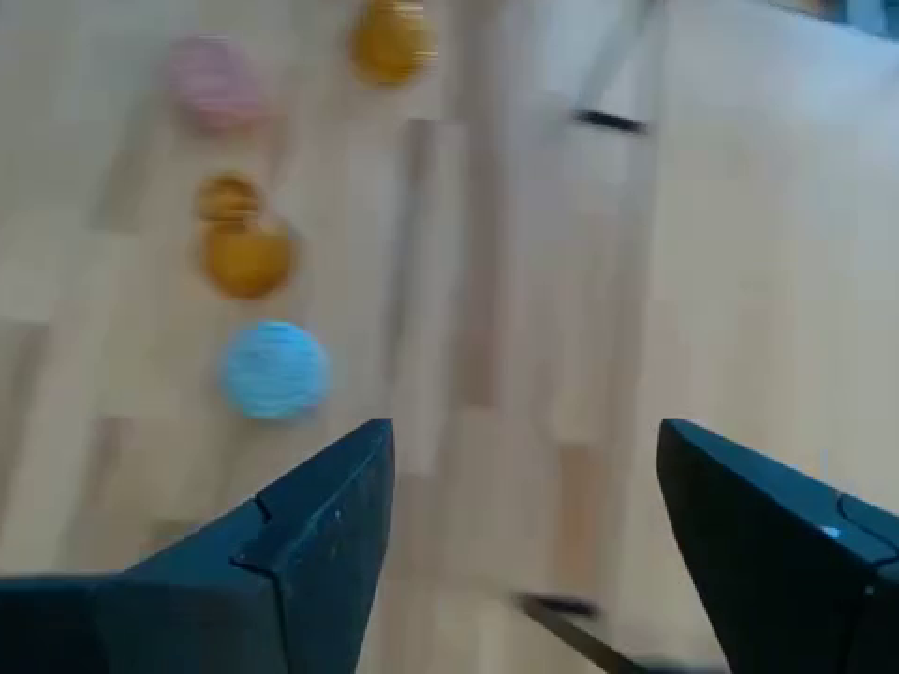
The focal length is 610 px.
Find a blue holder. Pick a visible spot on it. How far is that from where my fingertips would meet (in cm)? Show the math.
Where the fingertips would meet: at (538, 442), depth: about 10.9 cm
Blue holder: at (274, 367), depth: about 38.2 cm
Forward = object depth - fingertip depth = 38.2 - 10.9 = 27.3 cm
Right of the fingertips: about -14.0 cm
Down from the fingertips: about 0.0 cm
Straight-line distance = sqrt(forward^2 + right^2 + down^2) = sqrt(27.3^2 + (-14.0)^2 + 0.0^2) = 30.7 cm
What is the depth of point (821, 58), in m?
0.384
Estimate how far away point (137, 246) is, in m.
0.424
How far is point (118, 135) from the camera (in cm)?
43.9
